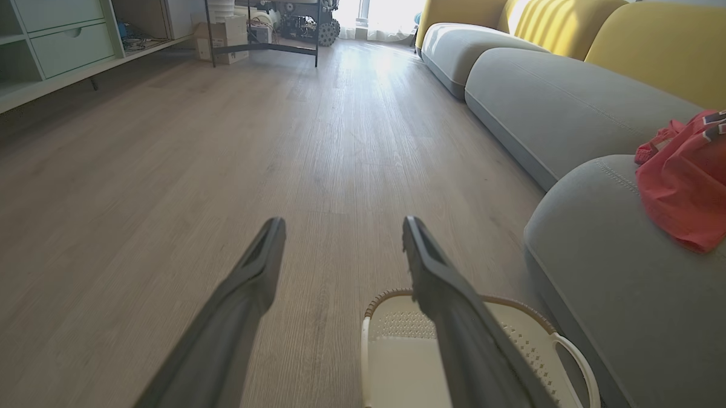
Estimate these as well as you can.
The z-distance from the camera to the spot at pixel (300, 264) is 70 cm.
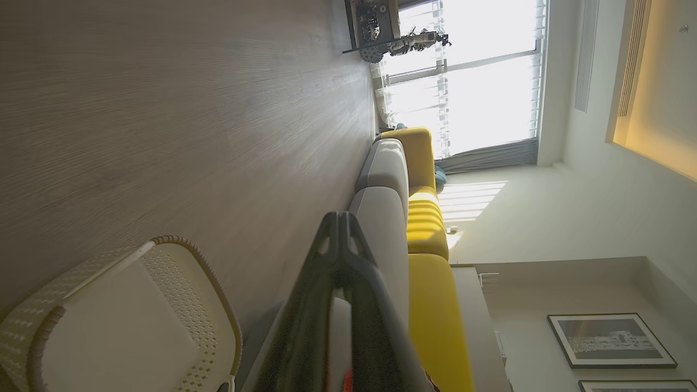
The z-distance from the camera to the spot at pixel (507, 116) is 383 cm.
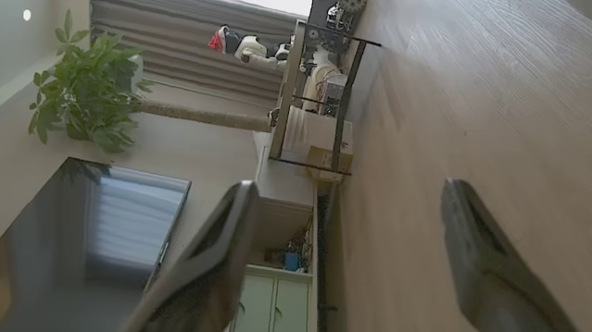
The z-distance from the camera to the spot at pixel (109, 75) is 374 cm.
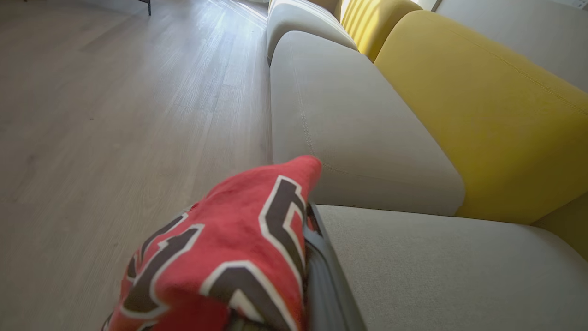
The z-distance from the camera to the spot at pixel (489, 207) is 66 cm.
